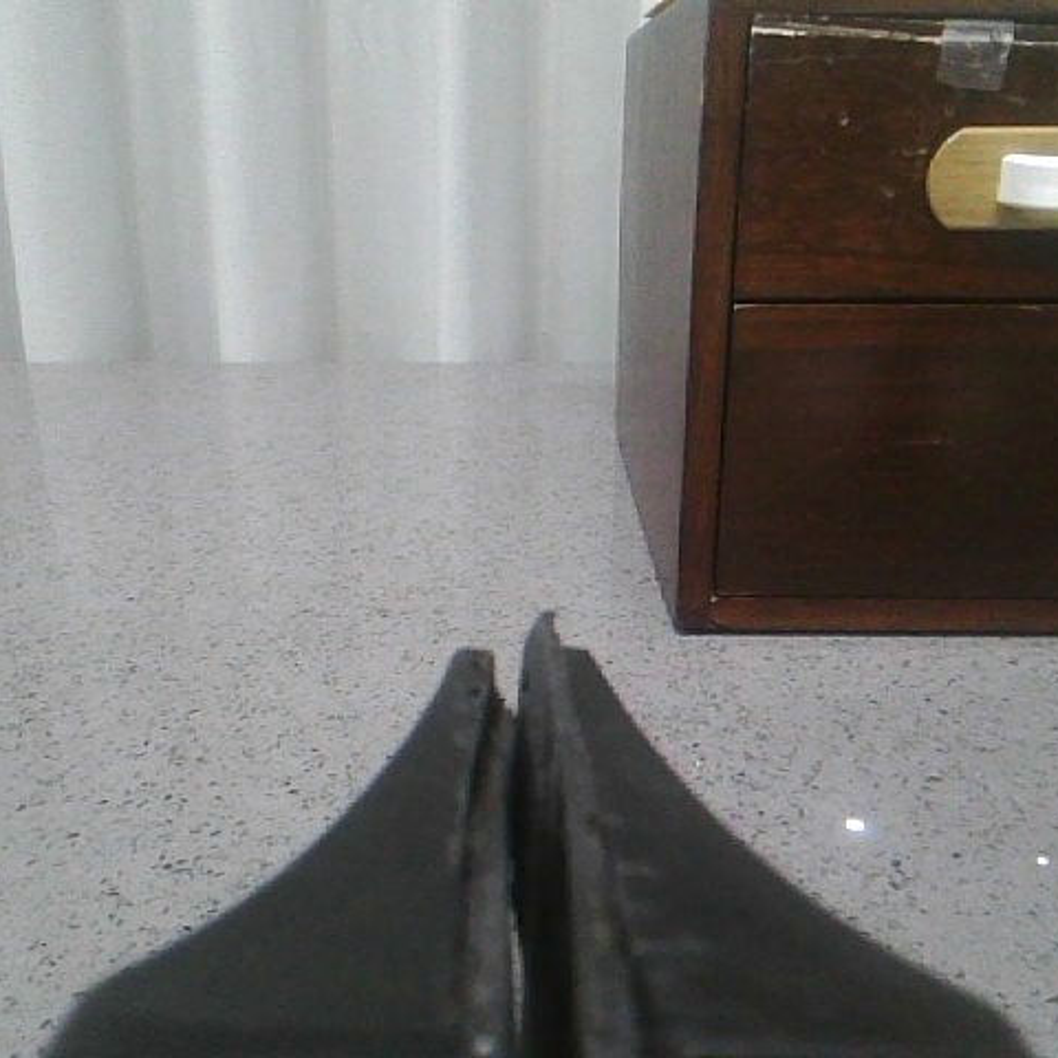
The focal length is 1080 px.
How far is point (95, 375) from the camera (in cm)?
75.8
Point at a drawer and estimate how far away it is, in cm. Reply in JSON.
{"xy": [918, 450], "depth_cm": 34.9}
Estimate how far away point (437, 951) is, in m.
0.061
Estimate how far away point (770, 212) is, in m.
0.328
